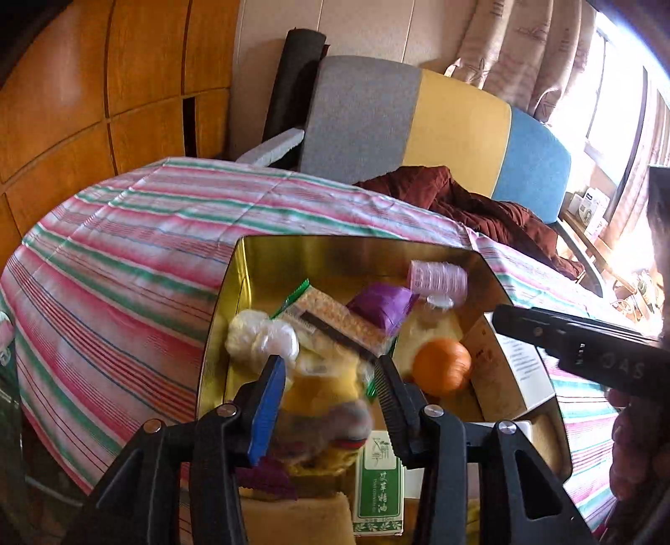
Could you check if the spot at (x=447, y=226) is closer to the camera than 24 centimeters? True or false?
False.
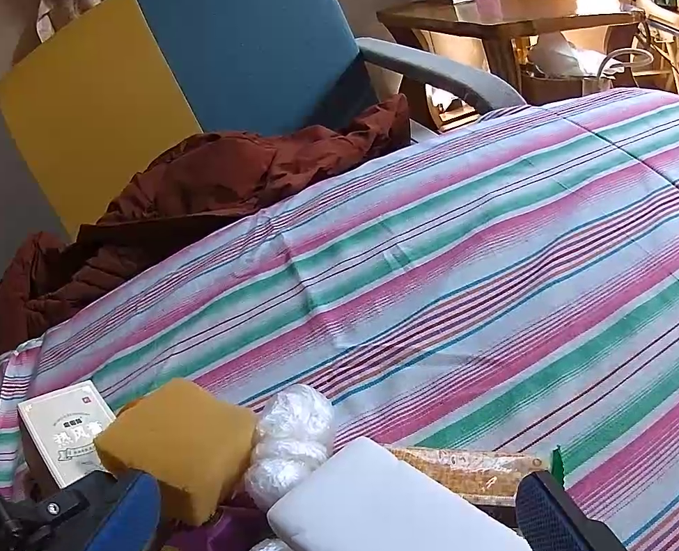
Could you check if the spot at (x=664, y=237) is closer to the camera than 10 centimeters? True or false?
False.
